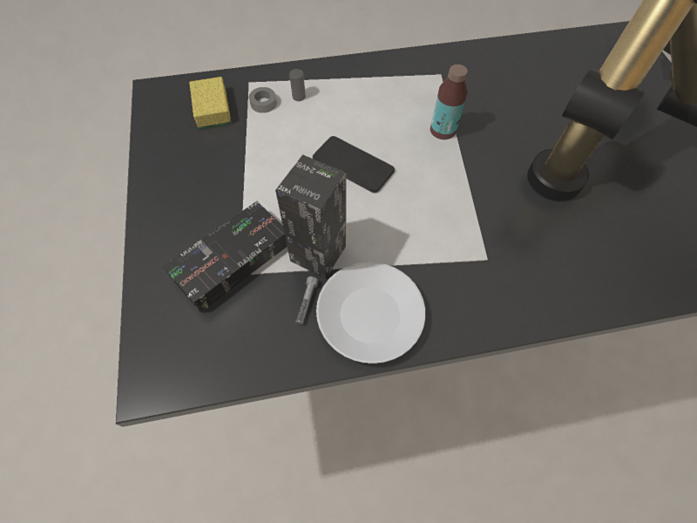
Depth estimate for the sponge at (210, 103), please.
=> About 89 centimetres
What is the depth value of the box at (314, 214)?
=> About 59 centimetres
how far is the plate at (370, 312) from the box at (314, 214) in real life
=> About 20 centimetres
Say how much deeper pixel (260, 37) sits than pixel (313, 220).
=> About 158 centimetres
Pixel (301, 139) vs pixel (381, 333): how much deeper into the scene is the first?
=> About 19 centimetres
The plate at (370, 312) is less than 42 centimetres from camera, true? Reply YES or NO.
=> NO
